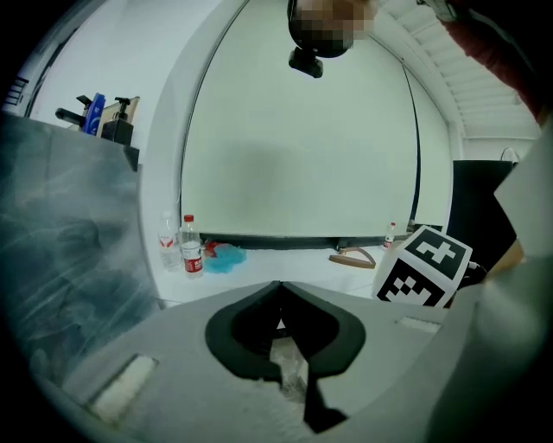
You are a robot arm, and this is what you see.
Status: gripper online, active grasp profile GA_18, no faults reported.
I'd like to know the distance between the ledge at <284, 259> and point <366, 150>. (in cm) No need to be exact.
Answer:
about 78 centimeters
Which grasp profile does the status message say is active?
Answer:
GA_18
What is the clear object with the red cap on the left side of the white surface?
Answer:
It is a plastic bottle with a red and white label.
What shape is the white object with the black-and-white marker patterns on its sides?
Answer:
A cube
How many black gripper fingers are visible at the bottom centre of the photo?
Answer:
There are two black gripper fingers.
What is the direct line distance between point <282, 212> and point <178, 114>? (in cm) No need to be exact.
Answer:
about 60 centimeters
